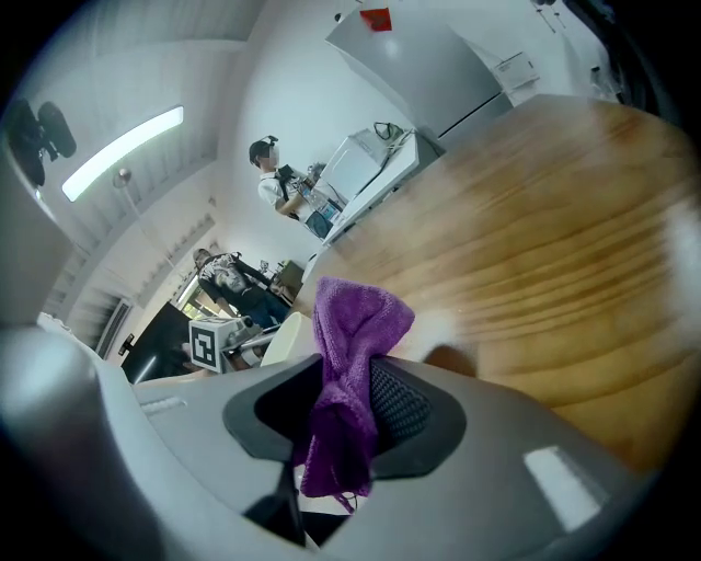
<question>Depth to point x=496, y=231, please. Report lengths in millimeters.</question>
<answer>135 millimeters</answer>
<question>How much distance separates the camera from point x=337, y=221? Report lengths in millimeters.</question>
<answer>772 millimeters</answer>
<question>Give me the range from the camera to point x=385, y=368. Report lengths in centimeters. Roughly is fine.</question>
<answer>8 centimeters</answer>
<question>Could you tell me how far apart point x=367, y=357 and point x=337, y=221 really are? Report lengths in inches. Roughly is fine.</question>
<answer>30 inches</answer>
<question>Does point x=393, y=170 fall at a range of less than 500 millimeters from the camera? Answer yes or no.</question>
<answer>no</answer>
